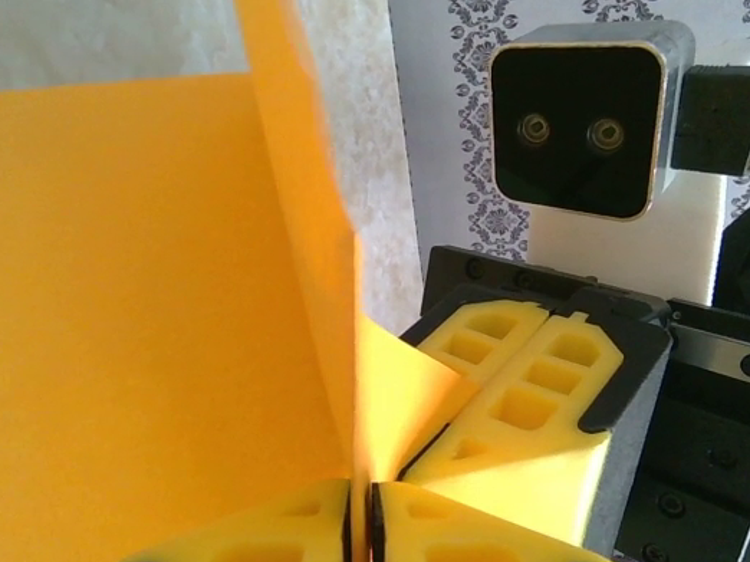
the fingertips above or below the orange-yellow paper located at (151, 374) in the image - below
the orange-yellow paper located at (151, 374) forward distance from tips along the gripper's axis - 1in
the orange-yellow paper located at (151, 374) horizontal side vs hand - left
